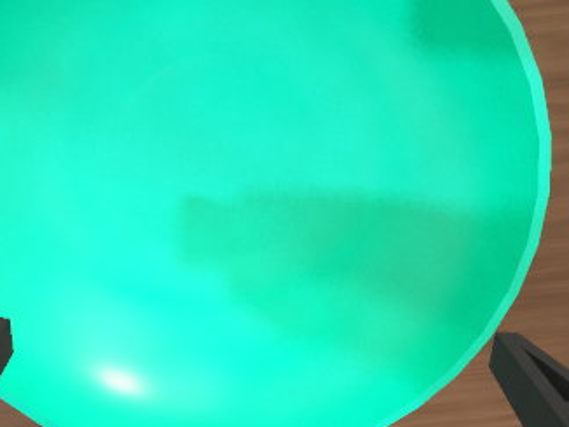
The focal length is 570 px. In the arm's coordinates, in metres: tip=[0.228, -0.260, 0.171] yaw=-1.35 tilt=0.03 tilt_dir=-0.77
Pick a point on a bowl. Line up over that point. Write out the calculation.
Bowl: pixel (215, 152)
Going straight down, the gripper lands at: (241, 178)
Error right in the image ≈ -0.009 m
Error up in the image ≈ 0.009 m
Image right, in the arm's axes = (cos(yaw), sin(yaw)) = (cos(-1.35), sin(-1.35)) = (0.219, -0.976)
Image up, in the arm's axes = (-sin(yaw), cos(yaw)) = (0.976, 0.219)
Move = error right × image right + error up × image up = -0.009 × (0.219, -0.976) + 0.009 × (0.976, 0.219) = (0.007, 0.011) m
Goal = tip + move = (0.228, -0.260) + (0.007, 0.011) = (0.235, -0.249) m
Distance to move = √(0.007² + 0.011²) = 0.013 m
Lined up to begin with (within 0.02 m)? 0.013 < 0.02, so yes
